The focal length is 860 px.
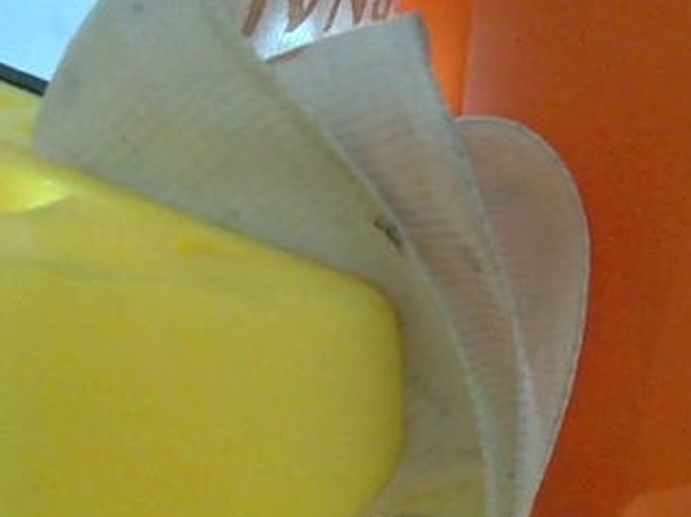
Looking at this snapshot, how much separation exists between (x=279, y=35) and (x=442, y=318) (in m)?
0.05

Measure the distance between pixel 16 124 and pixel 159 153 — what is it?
15 mm

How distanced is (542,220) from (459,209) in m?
0.01

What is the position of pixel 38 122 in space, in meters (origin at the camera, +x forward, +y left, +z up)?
(0.064, 0.022, 0.010)

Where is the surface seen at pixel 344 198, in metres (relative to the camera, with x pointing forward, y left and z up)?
(0.061, 0.000, 0.004)

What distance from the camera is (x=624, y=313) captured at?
0.07m

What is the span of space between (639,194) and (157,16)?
0.133ft

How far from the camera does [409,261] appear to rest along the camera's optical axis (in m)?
0.06

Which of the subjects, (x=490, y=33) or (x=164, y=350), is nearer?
(x=164, y=350)

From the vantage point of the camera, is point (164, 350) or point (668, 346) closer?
point (164, 350)

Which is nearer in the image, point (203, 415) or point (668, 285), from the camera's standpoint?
point (203, 415)

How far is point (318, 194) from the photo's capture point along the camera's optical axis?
6.1 cm

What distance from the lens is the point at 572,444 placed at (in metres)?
0.08

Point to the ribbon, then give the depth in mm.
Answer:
(392, 185), 62 mm

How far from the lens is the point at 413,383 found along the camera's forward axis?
0.06 metres

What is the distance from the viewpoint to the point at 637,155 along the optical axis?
70 millimetres

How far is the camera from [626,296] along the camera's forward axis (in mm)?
73

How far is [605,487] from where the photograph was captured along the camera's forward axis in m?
0.08
